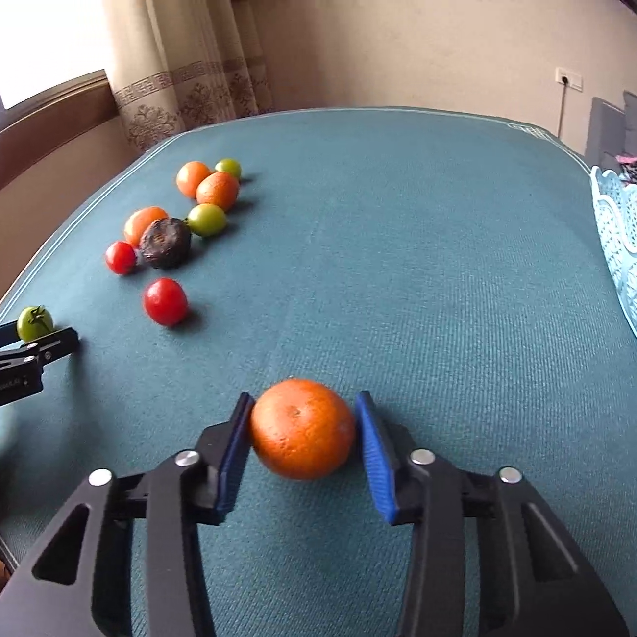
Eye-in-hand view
If this shot were printed on clear film and looked at from the back, would the orange at <303, 429> appear on the right or left of the dark purple fruit at <163, 243>?
Options: right | left
Answer: left
Sliding the dark purple fruit at <163, 243> straight sideways out of the frame, which way is the longer trip, right or left?
Options: left | right
Answer: right
If this photo were flipped upside down, would the loose red tomato at <166, 302> appear above the orange at <303, 429>?
Options: yes | no
Answer: no
Poking the loose red tomato at <166, 302> so it moves away from the image's vertical centre line: right or left side?
Options: left | right
Answer: right
Counting pixel rows from the top of the image, which of the orange at <303, 429> or the loose red tomato at <166, 302> has the lower row index?
Options: the loose red tomato | the orange
Answer: the loose red tomato
To place a cup beside the orange at <303, 429> on the side away from the loose red tomato at <166, 302>, should it go left or right of the orange at <303, 429> in the image?
Options: left | right
Answer: right
